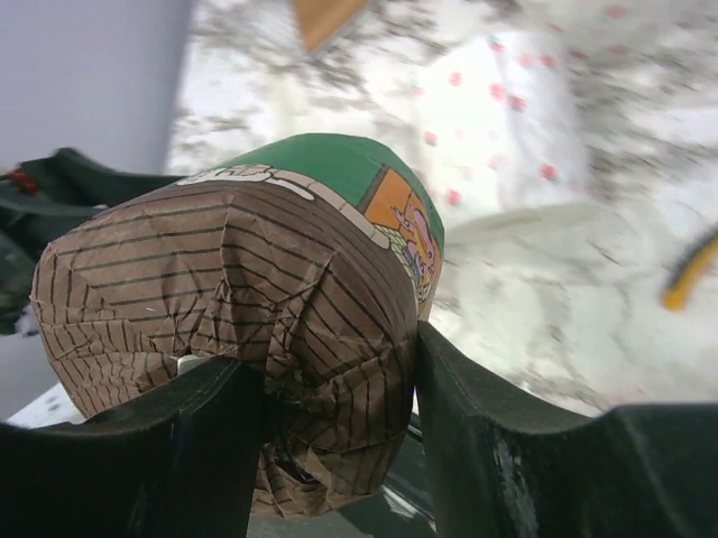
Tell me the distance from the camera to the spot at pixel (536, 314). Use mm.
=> 352 mm
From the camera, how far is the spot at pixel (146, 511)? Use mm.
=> 61 mm
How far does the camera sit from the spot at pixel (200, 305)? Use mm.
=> 101 mm
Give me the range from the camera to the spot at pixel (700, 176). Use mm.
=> 287 mm
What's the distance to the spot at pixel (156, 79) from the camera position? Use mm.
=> 696 mm
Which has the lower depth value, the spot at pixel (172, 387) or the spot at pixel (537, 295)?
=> The spot at pixel (172, 387)
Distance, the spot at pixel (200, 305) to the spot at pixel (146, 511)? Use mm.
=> 48 mm
